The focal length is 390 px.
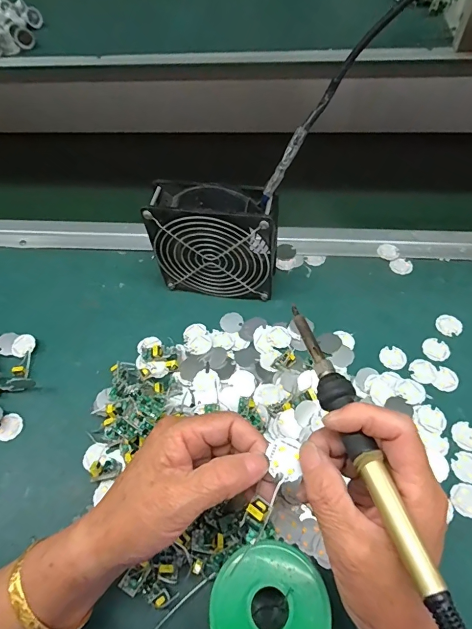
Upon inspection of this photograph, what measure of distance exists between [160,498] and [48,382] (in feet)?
0.750

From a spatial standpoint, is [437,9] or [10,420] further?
[437,9]

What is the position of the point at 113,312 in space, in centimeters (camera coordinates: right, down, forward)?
(-13.6, -0.2, 43.0)

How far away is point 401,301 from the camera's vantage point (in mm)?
413

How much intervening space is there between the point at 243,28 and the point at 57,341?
103.1 cm

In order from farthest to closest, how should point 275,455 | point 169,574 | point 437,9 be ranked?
point 437,9, point 169,574, point 275,455

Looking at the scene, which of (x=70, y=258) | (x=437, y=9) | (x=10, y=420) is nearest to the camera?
(x=10, y=420)

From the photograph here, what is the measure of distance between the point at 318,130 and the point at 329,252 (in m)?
0.203

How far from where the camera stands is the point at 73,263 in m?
0.473

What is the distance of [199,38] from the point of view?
1043 mm

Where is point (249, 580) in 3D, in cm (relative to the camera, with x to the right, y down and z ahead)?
(0.8, 15.8, 23.0)

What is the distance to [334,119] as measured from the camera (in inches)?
20.99

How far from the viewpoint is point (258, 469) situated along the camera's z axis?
22.7cm

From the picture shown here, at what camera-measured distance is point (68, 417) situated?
1.189 feet

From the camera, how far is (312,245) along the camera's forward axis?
0.460m

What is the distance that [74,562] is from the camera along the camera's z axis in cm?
21.7

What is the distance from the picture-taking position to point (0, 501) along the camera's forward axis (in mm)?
328

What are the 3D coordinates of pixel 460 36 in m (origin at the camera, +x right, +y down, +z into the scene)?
(0.387, -0.481, 0.671)

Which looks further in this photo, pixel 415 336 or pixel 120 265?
pixel 120 265

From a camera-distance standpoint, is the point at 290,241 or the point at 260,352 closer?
the point at 260,352

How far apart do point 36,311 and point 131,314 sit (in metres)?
0.108

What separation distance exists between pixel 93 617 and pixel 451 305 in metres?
0.416

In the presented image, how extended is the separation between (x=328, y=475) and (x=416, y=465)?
1.78 inches
